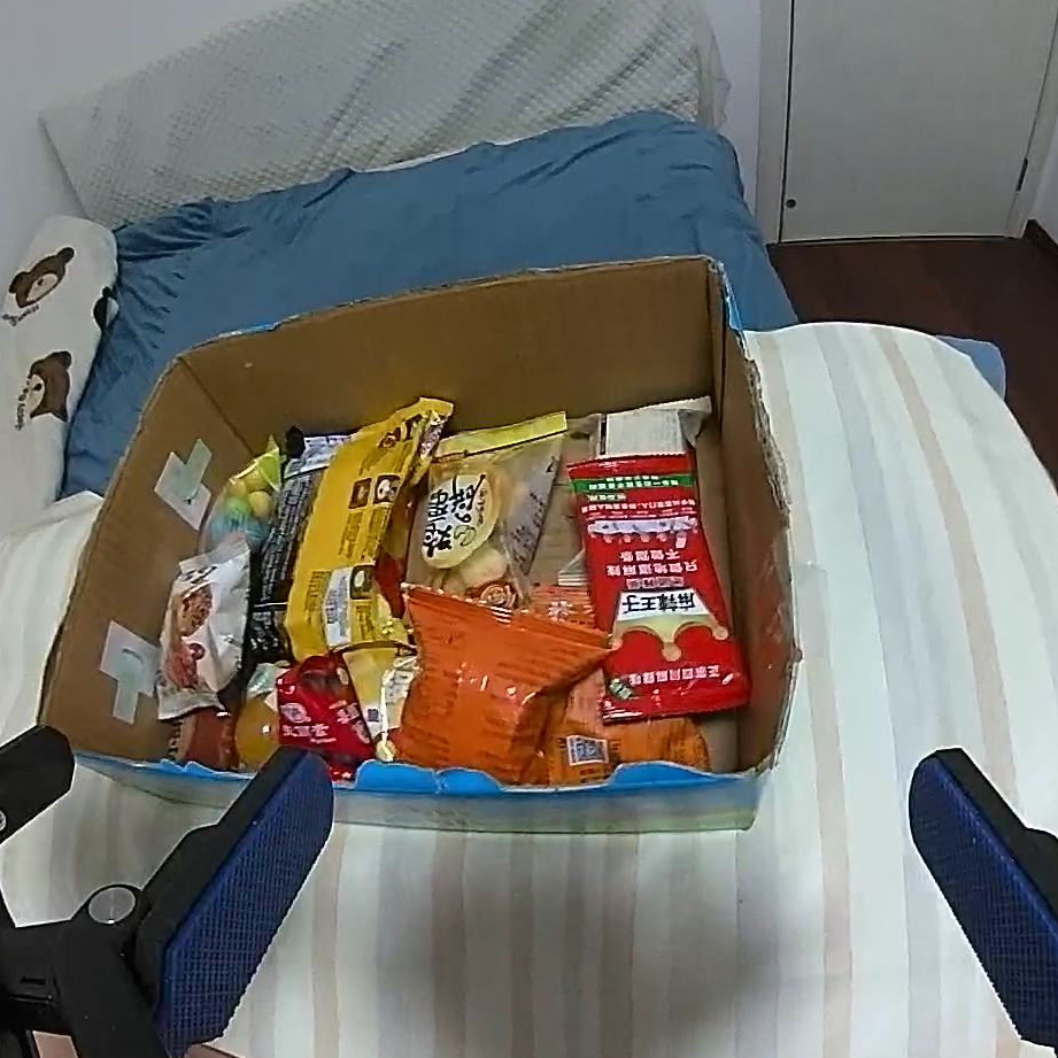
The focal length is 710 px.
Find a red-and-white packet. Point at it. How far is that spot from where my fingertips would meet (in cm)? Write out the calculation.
Where the fingertips would meet: pixel (624, 734), depth ≈ 12.9 cm
Red-and-white packet: pixel (658, 596), depth ≈ 31.0 cm
Ahead = object depth - fingertip depth = 31.0 - 12.9 = 18.1 cm
Right of the fingertips ≈ 1.6 cm
Down from the fingertips ≈ -1.1 cm
Distance = sqrt(ahead^2 + right^2 + down^2) = sqrt(18.1^2 + 1.6^2 + (-1.1)^2) = 18.2 cm
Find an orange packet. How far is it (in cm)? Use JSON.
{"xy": [473, 711], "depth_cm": 26.2}
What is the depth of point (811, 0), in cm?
119.0
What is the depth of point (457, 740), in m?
0.260
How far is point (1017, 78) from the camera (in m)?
1.346
